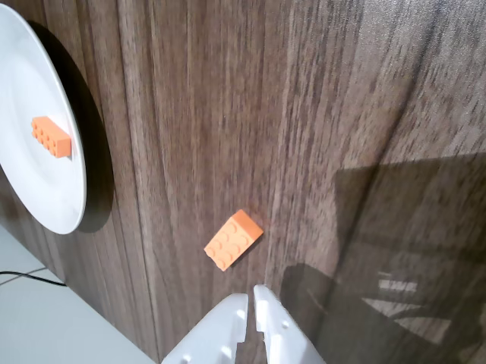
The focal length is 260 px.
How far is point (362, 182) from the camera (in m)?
0.099
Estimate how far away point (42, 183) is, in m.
0.264
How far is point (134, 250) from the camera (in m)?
0.221
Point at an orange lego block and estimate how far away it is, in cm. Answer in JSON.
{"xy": [240, 231], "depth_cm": 12.8}
